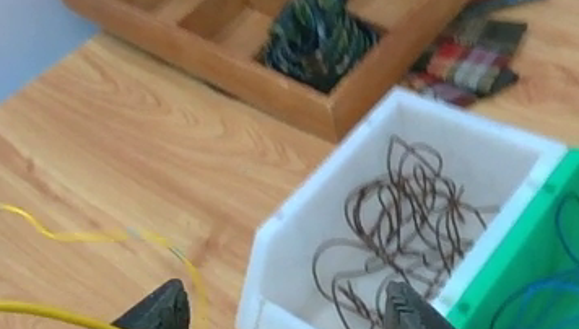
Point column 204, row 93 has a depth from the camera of 639 millimeters.
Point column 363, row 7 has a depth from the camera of 638 millimeters.
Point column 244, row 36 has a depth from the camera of 645 millimeters.
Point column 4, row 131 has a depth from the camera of 668 millimeters.
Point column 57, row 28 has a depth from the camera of 768 millimeters.
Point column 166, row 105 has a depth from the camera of 638 millimeters.
